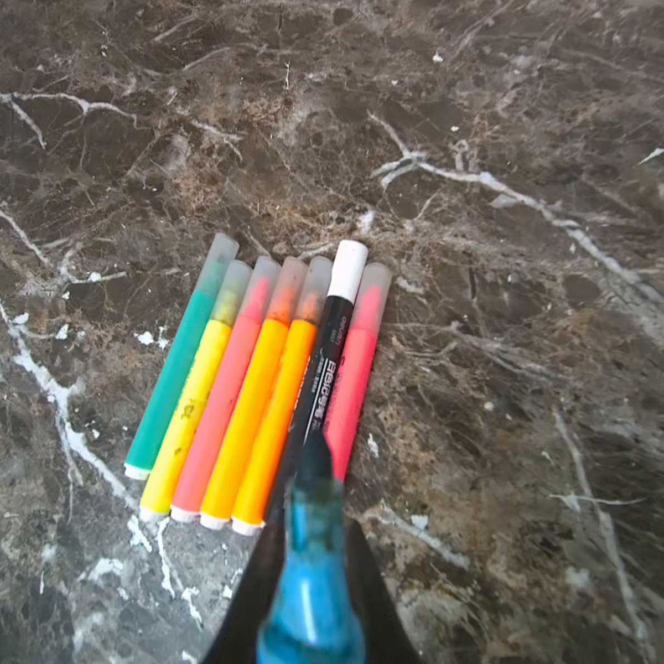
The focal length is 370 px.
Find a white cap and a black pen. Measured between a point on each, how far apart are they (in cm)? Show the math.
White cap: at (347, 266), depth: about 19.7 cm
Black pen: at (321, 356), depth: about 18.5 cm
Offset in the image plane: about 4.6 cm
Depth offset = 19.7 - 18.5 = 1.2 cm
Total distance = sqrt(offset in the image plane^2 + depth offset^2) = sqrt(4.6^2 + 1.2^2) = 4.8 cm
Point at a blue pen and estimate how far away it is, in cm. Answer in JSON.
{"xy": [307, 598], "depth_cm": 6.7}
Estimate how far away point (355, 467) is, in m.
0.179
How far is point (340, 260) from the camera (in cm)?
19.9
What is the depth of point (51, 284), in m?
0.258
